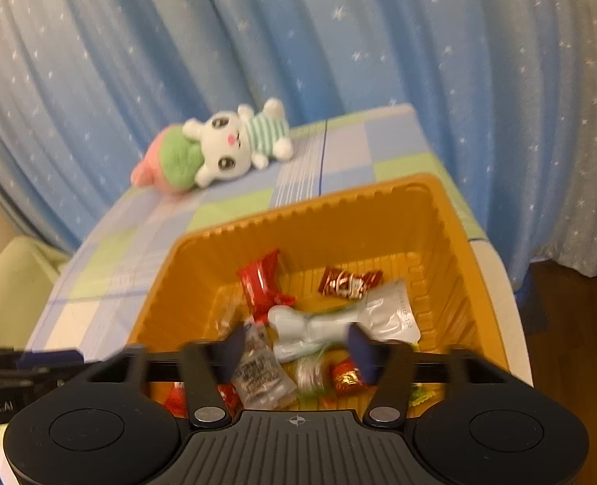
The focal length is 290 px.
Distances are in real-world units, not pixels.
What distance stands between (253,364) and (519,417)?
198 millimetres

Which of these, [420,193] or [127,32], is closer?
[420,193]

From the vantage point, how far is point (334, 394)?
0.190m

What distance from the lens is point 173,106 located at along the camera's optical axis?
0.712 m

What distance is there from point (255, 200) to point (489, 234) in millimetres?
823

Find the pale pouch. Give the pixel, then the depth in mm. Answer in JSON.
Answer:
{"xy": [337, 328], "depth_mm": 213}

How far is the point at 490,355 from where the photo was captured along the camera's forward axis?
0.117 meters

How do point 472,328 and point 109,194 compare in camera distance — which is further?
point 109,194

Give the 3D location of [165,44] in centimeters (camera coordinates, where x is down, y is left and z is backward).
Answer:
(-53.0, 34.9, -60.8)

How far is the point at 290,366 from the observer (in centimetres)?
21.8

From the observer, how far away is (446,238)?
0.187m

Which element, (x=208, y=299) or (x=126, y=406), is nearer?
(x=126, y=406)

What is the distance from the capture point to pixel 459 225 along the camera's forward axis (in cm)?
18.4

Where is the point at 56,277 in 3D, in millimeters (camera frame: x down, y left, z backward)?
(154, 1185, -1103)

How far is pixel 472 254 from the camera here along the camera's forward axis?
0.539 feet

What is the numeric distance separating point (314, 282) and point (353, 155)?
242 millimetres

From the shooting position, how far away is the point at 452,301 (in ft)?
0.569

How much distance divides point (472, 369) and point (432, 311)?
0.150 meters

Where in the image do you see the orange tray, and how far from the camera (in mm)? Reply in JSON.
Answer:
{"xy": [449, 236], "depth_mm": 181}
